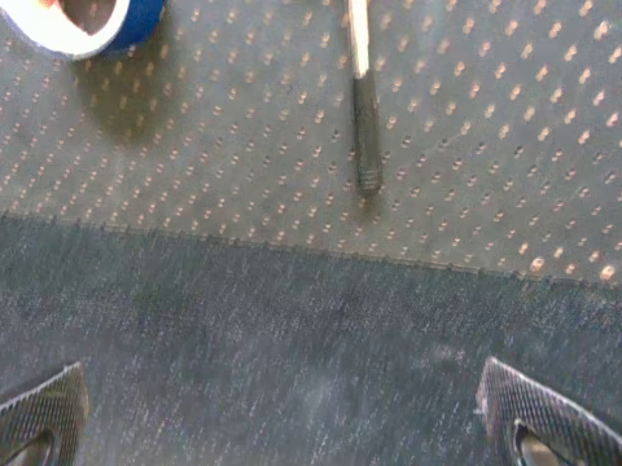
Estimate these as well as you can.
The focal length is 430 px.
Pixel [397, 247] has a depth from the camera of 14 inches.
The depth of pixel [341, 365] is 11 inches.
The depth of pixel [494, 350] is 11 inches.
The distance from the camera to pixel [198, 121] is 13 inches.
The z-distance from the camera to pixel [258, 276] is 13 inches.
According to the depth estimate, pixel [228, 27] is 11 inches from the camera.
